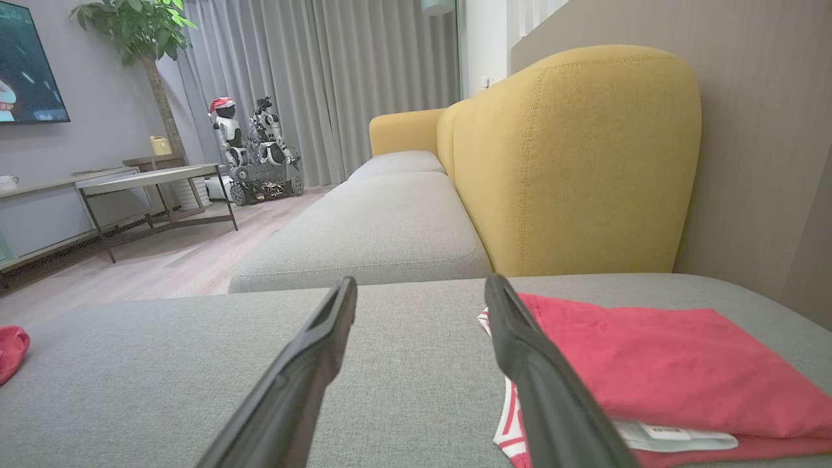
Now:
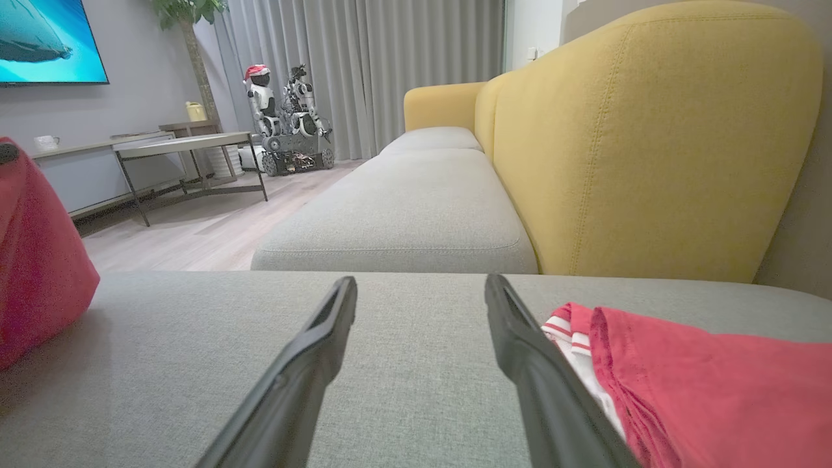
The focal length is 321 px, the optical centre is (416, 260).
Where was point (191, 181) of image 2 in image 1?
[157, 215]
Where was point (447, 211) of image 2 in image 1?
[410, 229]
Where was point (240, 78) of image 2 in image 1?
[205, 111]
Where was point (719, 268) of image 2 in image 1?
[640, 262]
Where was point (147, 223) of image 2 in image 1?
[113, 260]
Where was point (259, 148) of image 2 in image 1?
[226, 178]
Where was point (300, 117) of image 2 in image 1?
[267, 146]
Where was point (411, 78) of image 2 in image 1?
[375, 106]
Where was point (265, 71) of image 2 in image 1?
[230, 104]
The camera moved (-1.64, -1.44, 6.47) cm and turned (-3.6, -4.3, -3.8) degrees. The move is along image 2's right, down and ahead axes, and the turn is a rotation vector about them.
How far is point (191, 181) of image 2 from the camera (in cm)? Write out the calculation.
Same point in image 1: (157, 215)
Lens distortion: small
With the camera's turn undone = (157, 215) rotated by (3.6, 4.3, 3.8) degrees = (196, 182)
Disparity in x = 196 - 191 = 5 px, too small to triangulate
Estimated depth ~ 267.6 cm
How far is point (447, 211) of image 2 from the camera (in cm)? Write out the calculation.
Same point in image 1: (410, 229)
Lens distortion: small
With the camera's turn undone = (410, 229) rotated by (3.6, 4.3, 3.8) degrees = (437, 209)
Disparity in x = 437 - 447 = -10 px
Pixels from centre = 437 - 416 = 21 px
Depth = (focal length * move right - pixels from centre * move ahead) / disparity = (321 * (-1.64) - 21 * 6.47) / (-10) = (-526.44 - 135.87) / (-10) = -662.31 / (-10) = 66.2 cm
